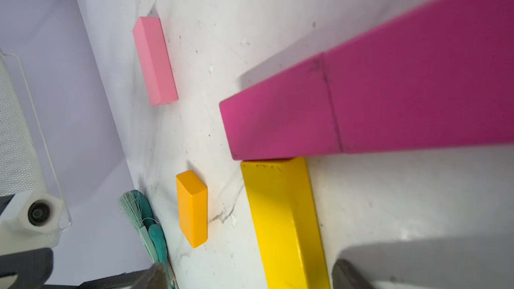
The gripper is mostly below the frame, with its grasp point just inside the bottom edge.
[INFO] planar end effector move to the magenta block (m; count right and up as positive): (+0.011, +0.059)
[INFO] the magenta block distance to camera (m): 0.085
